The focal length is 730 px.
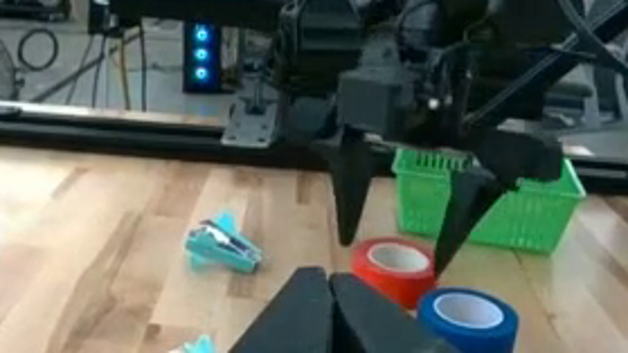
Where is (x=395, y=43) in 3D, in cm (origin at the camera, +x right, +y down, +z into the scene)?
(5.4, -9.0, 49.9)

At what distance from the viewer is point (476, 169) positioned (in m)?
0.511

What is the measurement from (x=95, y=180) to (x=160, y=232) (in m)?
0.139

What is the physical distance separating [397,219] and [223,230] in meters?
0.199

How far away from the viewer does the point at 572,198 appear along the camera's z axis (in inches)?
25.78

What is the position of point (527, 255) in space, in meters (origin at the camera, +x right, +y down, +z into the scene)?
(0.190, 0.071, 0.669)

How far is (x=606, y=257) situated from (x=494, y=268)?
0.117 metres

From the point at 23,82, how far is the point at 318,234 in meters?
3.240

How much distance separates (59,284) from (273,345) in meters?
0.471

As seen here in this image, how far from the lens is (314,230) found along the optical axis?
2.133 ft

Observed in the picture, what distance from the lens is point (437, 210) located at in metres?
0.687

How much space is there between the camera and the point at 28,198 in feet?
2.151

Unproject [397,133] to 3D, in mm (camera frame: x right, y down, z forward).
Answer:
(54, -28, 488)

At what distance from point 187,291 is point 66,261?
0.103 metres

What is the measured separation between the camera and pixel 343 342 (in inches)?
3.41

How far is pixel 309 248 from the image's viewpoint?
24.12 inches

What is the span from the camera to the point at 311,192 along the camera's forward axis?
737 millimetres

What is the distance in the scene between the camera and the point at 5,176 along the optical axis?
69.9 centimetres
